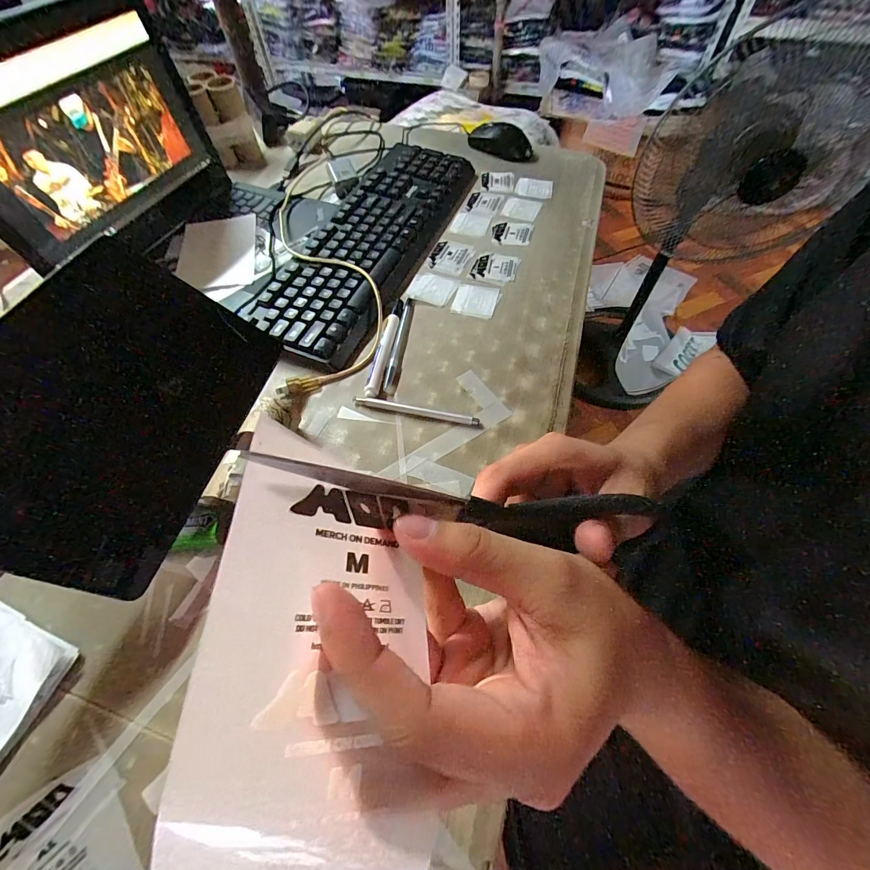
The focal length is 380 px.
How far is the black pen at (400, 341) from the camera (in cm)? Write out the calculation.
Edge pixels: (410, 298), (388, 398)
Real size across the line of sight ≈ 11.6 cm
Size in pixels = √((410 − 388)² + (398 − 298)²) = 102 px
Distance from the camera = focal length × real size ÷ size in pixels = 380 × 11.6 ÷ 102 = 43.2 cm
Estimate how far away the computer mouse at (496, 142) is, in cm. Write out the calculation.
Edge pixels: (468, 134), (533, 157)
Real size across the line of sight ≈ 11.4 cm
Size in pixels = √((533 − 468)² + (157 − 134)²) = 69 px
Distance from the camera = focal length × real size ÷ size in pixels = 380 × 11.4 ÷ 69 = 62.8 cm
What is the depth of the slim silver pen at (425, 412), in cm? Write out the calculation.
Edge pixels: (353, 400), (482, 424)
Real size across the line of sight ≈ 13.1 cm
Size in pixels = √((482 − 353)² + (424 − 400)²) = 131 px
Distance from the camera = focal length × real size ÷ size in pixels = 380 × 13.1 ÷ 131 = 38.0 cm
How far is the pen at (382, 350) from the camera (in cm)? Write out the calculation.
Edge pixels: (399, 300), (379, 397)
Real size across the line of sight ≈ 10.9 cm
Size in pixels = √((399 − 379)² + (397 − 300)²) = 99 px
Distance from the camera = focal length × real size ÷ size in pixels = 380 × 10.9 ÷ 99 = 41.8 cm
